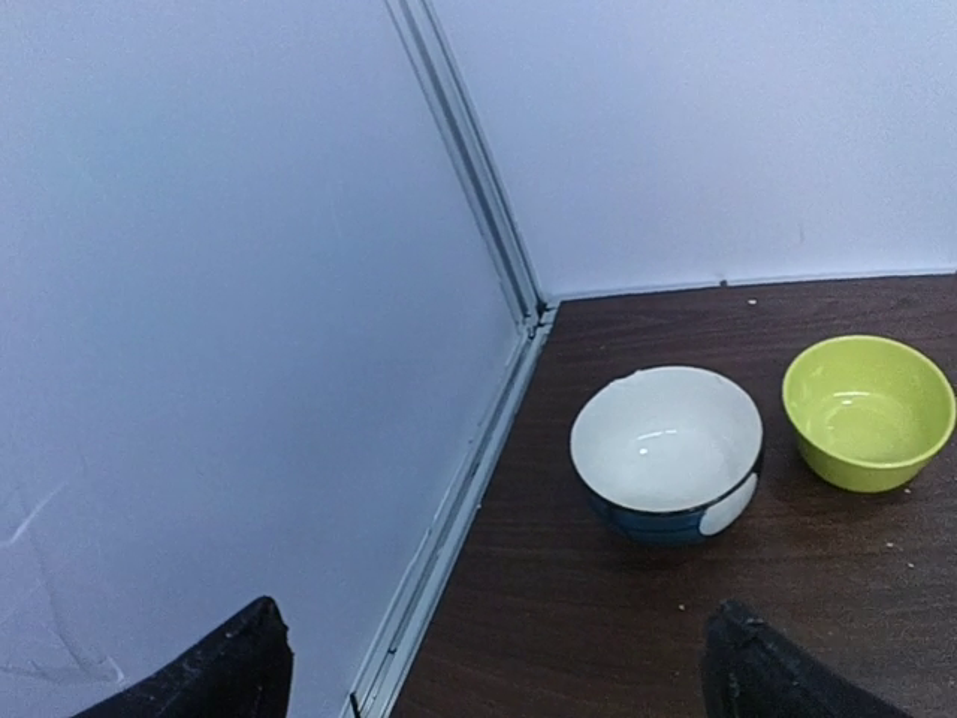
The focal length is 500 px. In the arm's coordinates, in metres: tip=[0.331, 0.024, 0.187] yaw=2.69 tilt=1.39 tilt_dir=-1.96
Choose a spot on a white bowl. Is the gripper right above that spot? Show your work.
White bowl: pixel (664, 449)
Spot straight below the gripper: below the picture
Error right in the picture ≈ 0.065 m
Error up in the picture ≈ 0.182 m
Picture right, in the arm's axes = (cos(yaw), sin(yaw)) = (cos(2.69), sin(2.69)) = (-0.900, 0.436)
Picture up, in the arm's axes = (-sin(yaw), cos(yaw)) = (-0.436, -0.900)
Move = error right × picture right + error up × picture up = 0.065 × (-0.900, 0.436) + 0.182 × (-0.436, -0.900) = (-0.138, -0.135) m
Target = tip + move = (0.331, 0.024) + (-0.138, -0.135) = (0.193, -0.111) m
Distance to move = √((-0.138)² + (-0.135)²) = 0.193 m
Lined up (within 0.02 m)? 0.193 ≥ 0.02, so no
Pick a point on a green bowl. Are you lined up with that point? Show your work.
Green bowl: pixel (869, 412)
Spot straight below the gripper: below the picture
Error right in the picture ≈ 0.213 m
Error up in the picture ≈ 0.166 m
Picture right, in the arm's axes = (cos(yaw), sin(yaw)) = (cos(2.69), sin(2.69)) = (-0.900, 0.436)
Picture up, in the arm's axes = (-sin(yaw), cos(yaw)) = (-0.436, -0.900)
Move = error right × picture right + error up × picture up = 0.213 × (-0.900, 0.436) + 0.166 × (-0.436, -0.900) = (-0.264, -0.057) m
Target = tip + move = (0.331, 0.024) + (-0.264, -0.057) = (0.067, -0.033) m
Distance to move = √((-0.264)² + (-0.057)²) = 0.270 m
Lined up (within 0.02 m)? 0.270 ≥ 0.02, so no
